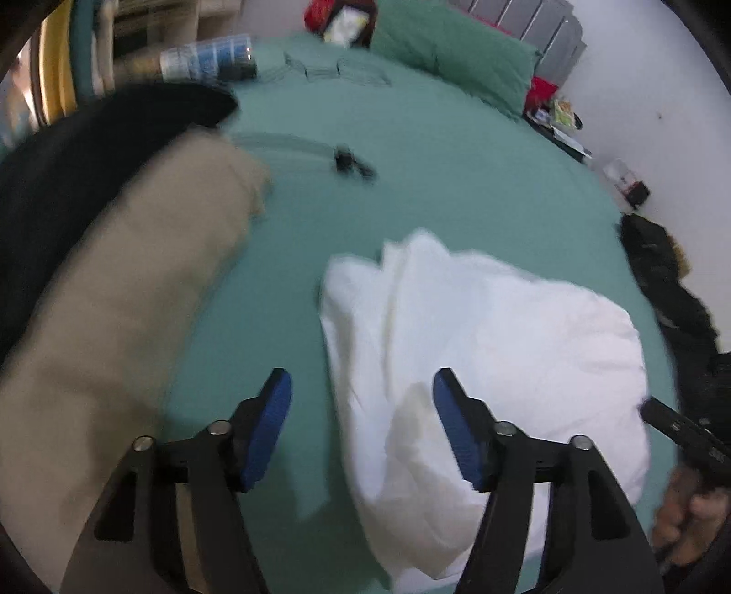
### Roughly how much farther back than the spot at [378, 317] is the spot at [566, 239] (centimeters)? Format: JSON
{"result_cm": 18.4}

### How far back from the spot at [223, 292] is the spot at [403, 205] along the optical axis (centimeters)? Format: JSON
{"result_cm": 9.1}

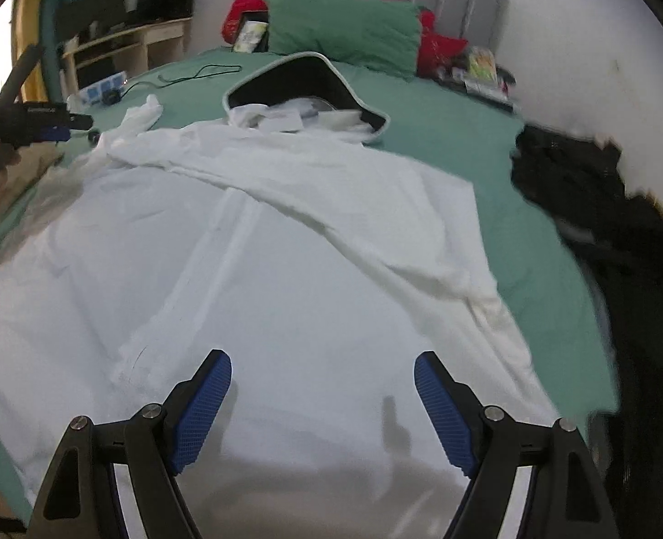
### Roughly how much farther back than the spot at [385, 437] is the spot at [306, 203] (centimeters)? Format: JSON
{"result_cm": 10.3}

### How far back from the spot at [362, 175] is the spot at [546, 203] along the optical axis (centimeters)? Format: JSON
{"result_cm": 5.9}

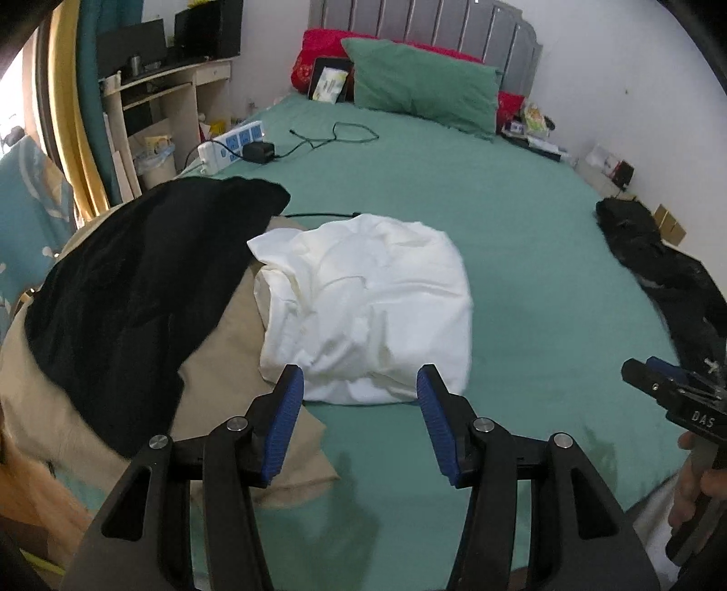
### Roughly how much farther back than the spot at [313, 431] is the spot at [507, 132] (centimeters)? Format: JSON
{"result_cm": 85.2}

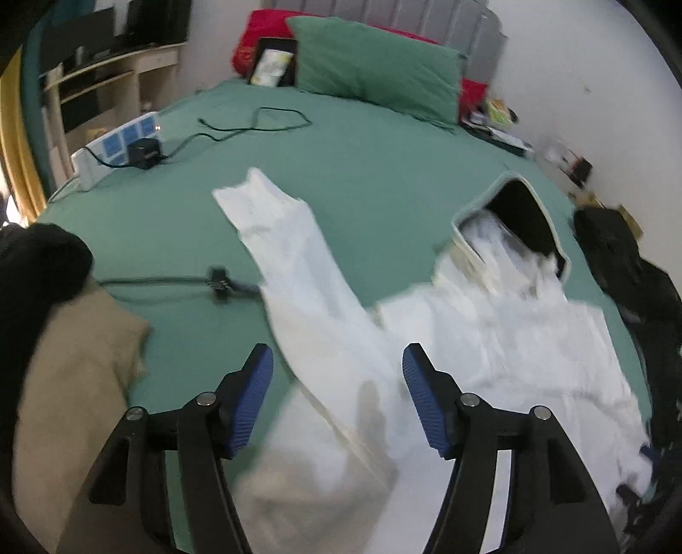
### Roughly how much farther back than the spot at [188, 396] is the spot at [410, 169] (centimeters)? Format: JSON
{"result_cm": 29.0}

